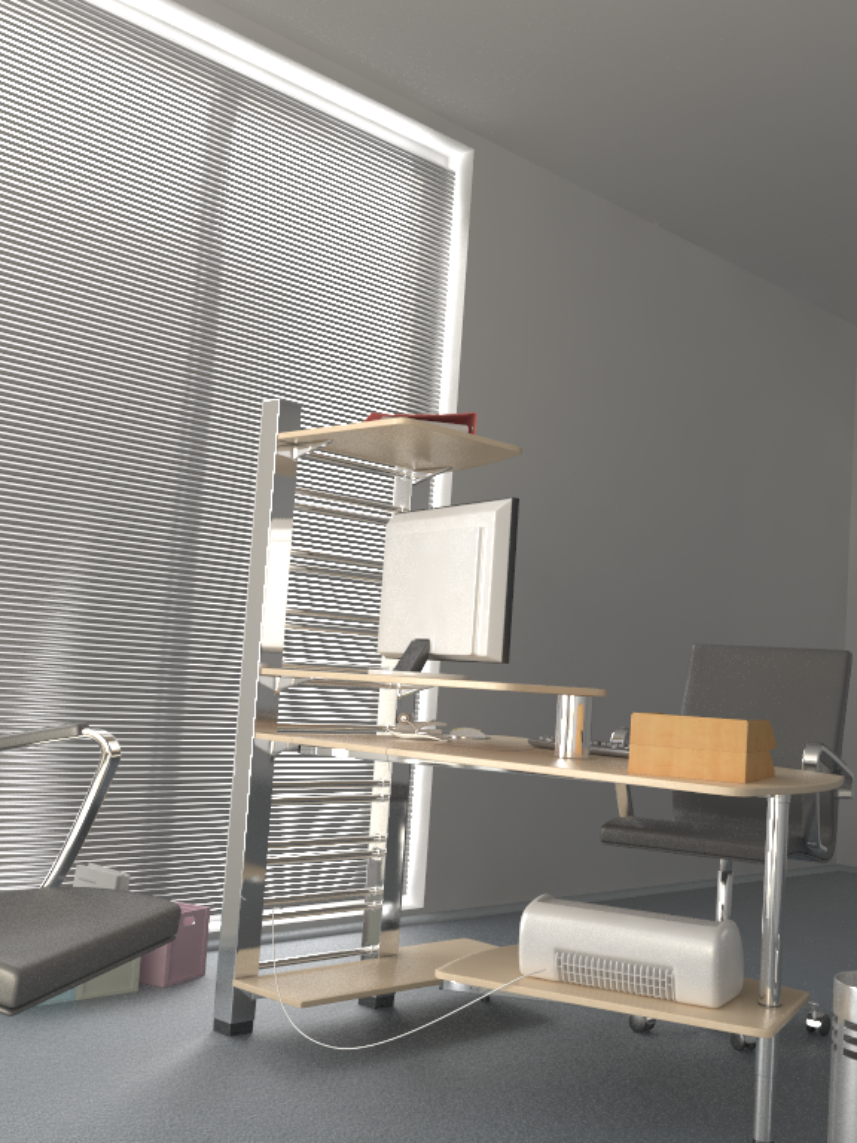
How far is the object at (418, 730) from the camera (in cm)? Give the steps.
Edge pixels: (391, 729), (445, 732)
Real span ≈ 14.4 cm
Span in the image = √((445 - 391)² + (732 - 729)²) = 54 px
Focal length ≈ 1320 px
Distance = focal length × real span / span in the image = 1320 × 14.4 / 54 = 352.0 cm
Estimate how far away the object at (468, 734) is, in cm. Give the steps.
Edge pixels: (447, 734), (487, 735)
Real span ≈ 11.1 cm
Span in the image = √((487 - 447)² + (735 - 734)²) = 40 px
Distance = focal length × real span / span in the image = 1320 × 11.1 / 40 = 366.3 cm
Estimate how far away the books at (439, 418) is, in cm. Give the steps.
Edge pixels: (366, 421), (476, 421)
Real span ≈ 28.1 cm
Span in the image = 476 - 366 = 110 px
Distance = focal length × real span / span in the image = 1320 × 28.1 / 110 = 337.2 cm
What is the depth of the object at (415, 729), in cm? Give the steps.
Edge pixels: (387, 726), (450, 736)
Real span ≈ 16.4 cm
Span in the image = √((450 - 387)² + (736 - 726)²) = 64 px
Distance = focal length × real span / span in the image = 1320 × 16.4 / 64 = 338.2 cm
